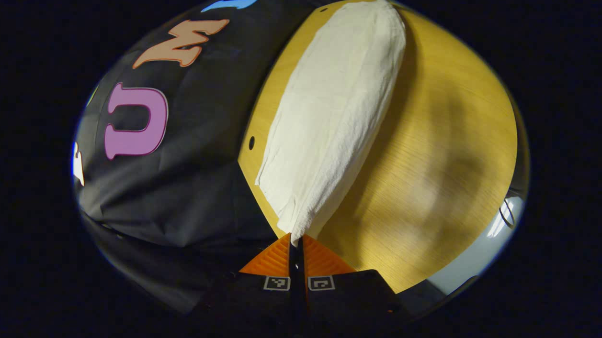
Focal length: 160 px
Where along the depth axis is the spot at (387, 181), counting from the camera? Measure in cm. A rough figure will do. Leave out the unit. 15
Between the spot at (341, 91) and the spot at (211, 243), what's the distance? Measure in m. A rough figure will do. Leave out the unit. 0.77
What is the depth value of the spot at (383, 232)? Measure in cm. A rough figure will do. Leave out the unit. 15
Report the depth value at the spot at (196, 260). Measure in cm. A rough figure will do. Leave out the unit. 40
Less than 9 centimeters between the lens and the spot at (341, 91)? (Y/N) N.
